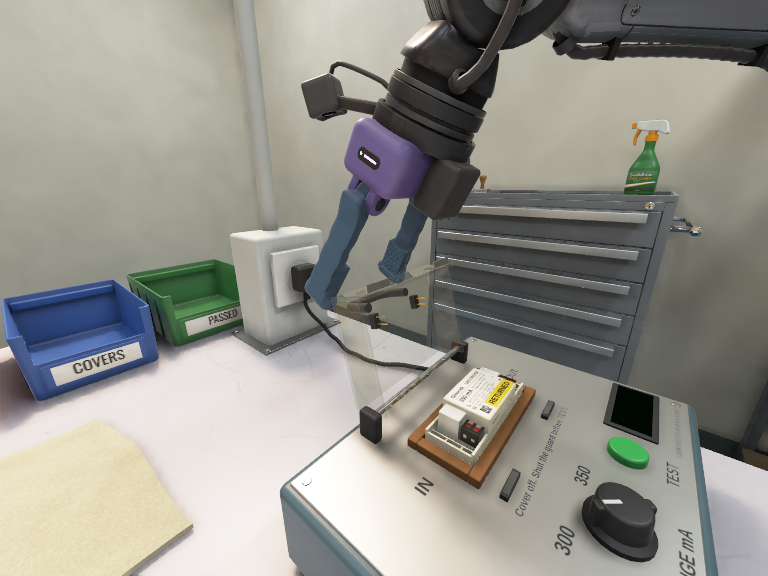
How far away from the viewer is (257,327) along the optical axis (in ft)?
1.621

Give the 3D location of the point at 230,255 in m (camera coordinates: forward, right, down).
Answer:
(2.740, -1.334, -0.282)

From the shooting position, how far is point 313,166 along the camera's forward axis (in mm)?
2254

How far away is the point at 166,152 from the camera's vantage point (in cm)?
224.8

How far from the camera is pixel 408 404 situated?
10.10 inches

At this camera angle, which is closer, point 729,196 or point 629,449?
point 629,449

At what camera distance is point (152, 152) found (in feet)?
7.175

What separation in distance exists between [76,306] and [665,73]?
169.7cm

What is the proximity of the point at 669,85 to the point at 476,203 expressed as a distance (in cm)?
73.8

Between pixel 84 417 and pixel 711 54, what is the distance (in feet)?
1.992

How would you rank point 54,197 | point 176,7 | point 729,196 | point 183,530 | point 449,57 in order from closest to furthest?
point 449,57 → point 183,530 → point 729,196 → point 54,197 → point 176,7

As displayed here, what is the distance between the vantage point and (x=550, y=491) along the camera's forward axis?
0.184m

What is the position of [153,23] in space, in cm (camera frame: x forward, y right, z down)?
(205.8, -150.5, -172.7)

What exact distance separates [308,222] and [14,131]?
163.6 centimetres

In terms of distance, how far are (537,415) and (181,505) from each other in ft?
0.946

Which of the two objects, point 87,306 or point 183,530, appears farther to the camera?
point 87,306

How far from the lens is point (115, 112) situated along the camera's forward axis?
6.574 ft

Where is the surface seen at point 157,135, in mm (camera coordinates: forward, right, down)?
(2189, -1573, -1059)

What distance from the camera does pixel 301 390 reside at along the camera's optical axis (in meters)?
0.387

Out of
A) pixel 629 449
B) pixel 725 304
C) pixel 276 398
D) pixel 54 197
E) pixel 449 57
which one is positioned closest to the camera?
pixel 449 57

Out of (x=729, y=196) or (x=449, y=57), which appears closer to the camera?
(x=449, y=57)

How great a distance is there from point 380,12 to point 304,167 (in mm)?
1041

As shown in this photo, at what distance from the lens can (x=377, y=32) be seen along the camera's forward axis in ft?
5.496
